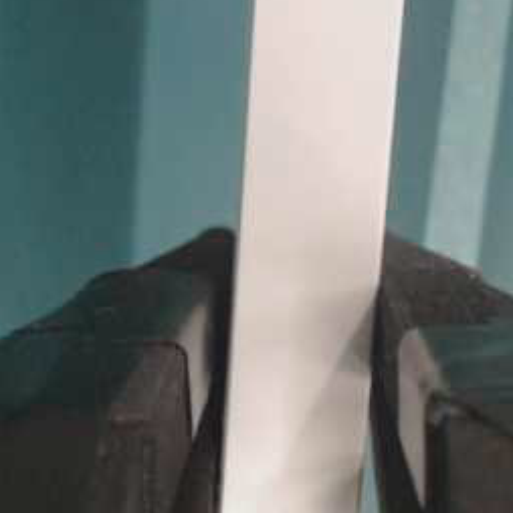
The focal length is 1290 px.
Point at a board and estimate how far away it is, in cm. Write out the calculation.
Pixel: (332, 29)
Edges: (242, 177), (387, 186)
Apparent span = √((387 - 242)² + (186 - 177)²) = 145 px
Real span ≈ 1.4 cm
Distance = focal length · real span / apparent span = 1290 · 1.4 / 145 = 12.5 cm
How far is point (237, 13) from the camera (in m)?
0.258
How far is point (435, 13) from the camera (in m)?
0.262
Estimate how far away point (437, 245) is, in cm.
27.4
